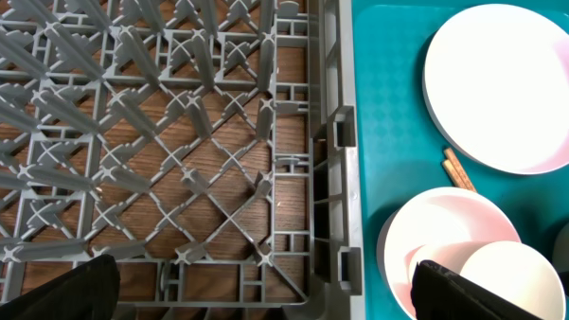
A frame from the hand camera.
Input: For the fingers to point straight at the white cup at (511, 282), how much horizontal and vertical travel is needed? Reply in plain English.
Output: Needs 16.7 centimeters right and 9.1 centimeters down to point at the white cup at (511, 282).
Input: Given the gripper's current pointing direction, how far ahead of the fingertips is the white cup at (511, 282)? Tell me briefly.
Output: 8.0 centimeters forward.
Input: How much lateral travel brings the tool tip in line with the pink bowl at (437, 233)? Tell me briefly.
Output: Around 14.8 centimeters right.
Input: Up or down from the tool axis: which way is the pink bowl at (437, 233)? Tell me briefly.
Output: Move down.
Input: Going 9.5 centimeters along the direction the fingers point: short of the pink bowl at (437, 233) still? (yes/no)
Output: Yes
